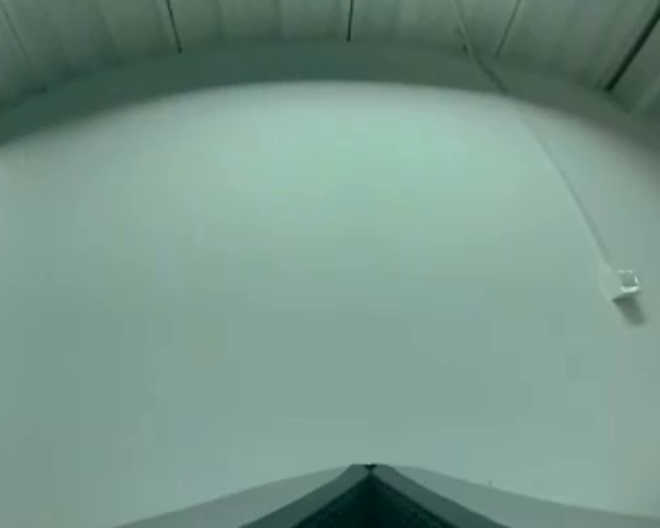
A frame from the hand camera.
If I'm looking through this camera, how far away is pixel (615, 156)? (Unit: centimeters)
90.6
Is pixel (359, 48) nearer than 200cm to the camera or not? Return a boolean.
true
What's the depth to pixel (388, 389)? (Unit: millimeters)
492
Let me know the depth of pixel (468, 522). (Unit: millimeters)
54
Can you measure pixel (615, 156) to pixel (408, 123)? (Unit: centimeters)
86.8
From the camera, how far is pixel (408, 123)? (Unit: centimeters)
87.2
